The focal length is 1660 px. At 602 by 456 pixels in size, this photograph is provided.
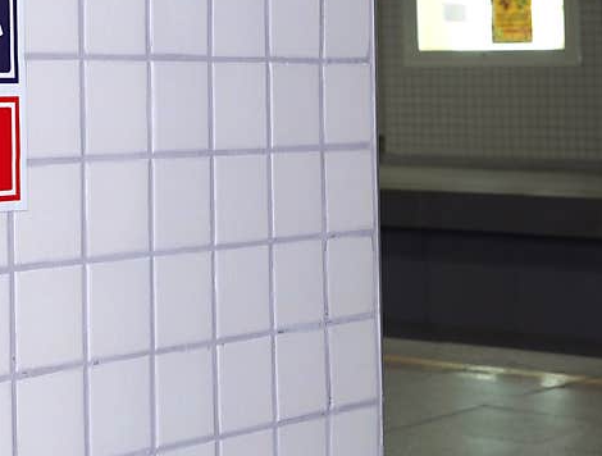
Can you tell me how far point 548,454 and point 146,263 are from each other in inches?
164

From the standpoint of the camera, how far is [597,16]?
16.7 metres

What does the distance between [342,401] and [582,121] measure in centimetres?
1415

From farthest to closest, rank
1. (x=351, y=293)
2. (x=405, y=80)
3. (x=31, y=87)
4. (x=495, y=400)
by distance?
(x=405, y=80)
(x=495, y=400)
(x=351, y=293)
(x=31, y=87)

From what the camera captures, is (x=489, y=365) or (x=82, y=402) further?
(x=489, y=365)

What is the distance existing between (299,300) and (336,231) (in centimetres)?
15

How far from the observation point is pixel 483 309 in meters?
11.9

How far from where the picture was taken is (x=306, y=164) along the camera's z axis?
9.32ft

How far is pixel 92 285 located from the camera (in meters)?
2.50

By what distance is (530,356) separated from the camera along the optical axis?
8.91 metres

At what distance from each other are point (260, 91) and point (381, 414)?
66 cm

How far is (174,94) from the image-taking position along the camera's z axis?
261 centimetres

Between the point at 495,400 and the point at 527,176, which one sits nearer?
the point at 495,400

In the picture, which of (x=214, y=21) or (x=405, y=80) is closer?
(x=214, y=21)

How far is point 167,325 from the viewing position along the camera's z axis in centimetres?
261

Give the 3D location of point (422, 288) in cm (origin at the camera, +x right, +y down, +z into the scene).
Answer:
(90, 45, 1241)

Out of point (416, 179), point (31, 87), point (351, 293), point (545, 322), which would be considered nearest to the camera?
point (31, 87)

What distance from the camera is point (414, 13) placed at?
1823 cm

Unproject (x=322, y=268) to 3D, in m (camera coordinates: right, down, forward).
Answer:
(0.04, 0.07, 2.88)

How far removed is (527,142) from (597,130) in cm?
81

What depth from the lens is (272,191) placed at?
278cm

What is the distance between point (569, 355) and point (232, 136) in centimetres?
705

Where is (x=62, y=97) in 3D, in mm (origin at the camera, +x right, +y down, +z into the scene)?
(-352, -192, 2430)
